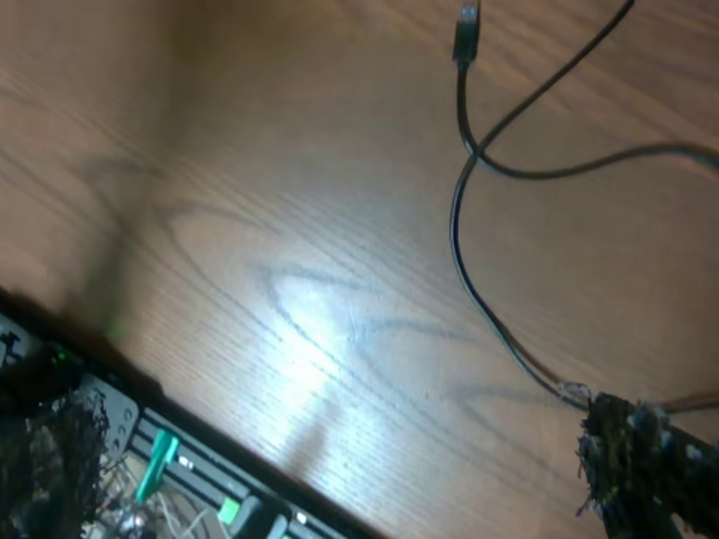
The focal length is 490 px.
1. Relative to the claw's center line in the wrist camera, how far up or down is the small plug at (472, 24) in centimetres?
Up 8.6 centimetres.
2. Left of the end effector or right of it, where's the small plug at (472, 24)?
Right.
3. What forward distance along the tool axis separates the fingertips from the small plug at (472, 24) in centimetres?
32.0 centimetres.
